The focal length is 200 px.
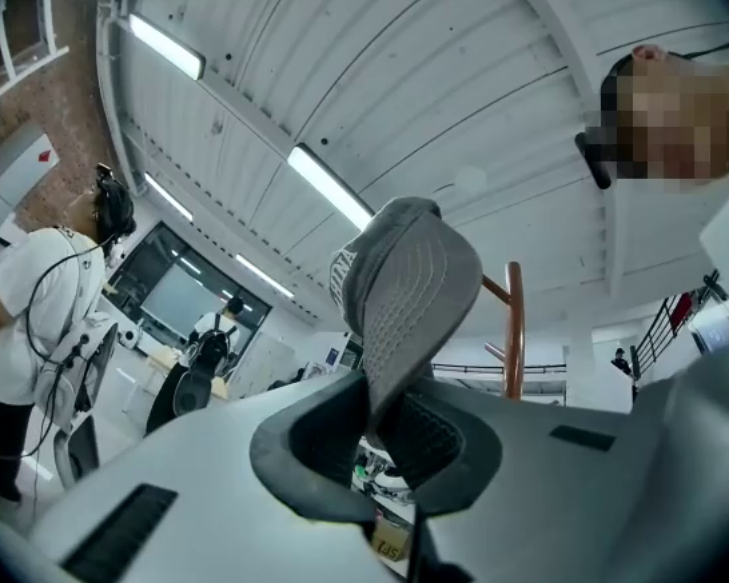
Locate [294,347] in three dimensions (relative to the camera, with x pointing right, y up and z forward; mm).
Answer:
(-1819, -1478, 5069)

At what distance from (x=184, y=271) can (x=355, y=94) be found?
5.07 meters

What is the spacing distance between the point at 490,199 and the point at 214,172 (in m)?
3.18

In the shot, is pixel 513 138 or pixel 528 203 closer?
pixel 513 138

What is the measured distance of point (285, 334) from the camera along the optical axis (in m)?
5.00

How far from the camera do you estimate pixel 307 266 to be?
321.0 cm

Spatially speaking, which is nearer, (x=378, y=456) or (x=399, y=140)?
(x=399, y=140)

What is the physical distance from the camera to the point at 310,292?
375.9 centimetres

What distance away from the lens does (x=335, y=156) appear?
4.755 ft

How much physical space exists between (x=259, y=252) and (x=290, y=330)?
8.706 ft

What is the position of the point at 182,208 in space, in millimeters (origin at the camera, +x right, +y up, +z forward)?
(-2948, 1281, 2441)

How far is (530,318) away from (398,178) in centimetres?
248.0

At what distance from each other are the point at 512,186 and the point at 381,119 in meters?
1.04

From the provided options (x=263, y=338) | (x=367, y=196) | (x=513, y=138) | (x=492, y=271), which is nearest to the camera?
(x=513, y=138)

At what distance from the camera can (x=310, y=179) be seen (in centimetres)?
128.7

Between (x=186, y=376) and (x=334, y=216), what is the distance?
6.832 feet

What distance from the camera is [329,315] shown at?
486.5cm

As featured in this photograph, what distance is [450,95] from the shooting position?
0.83m

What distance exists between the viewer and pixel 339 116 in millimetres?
1155

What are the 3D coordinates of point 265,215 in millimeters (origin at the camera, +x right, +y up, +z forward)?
(-1357, 1021, 2470)

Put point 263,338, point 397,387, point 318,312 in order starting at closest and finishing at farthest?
point 397,387 → point 263,338 → point 318,312

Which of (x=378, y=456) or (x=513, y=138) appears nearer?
(x=513, y=138)

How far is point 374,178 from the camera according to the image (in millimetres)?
1517
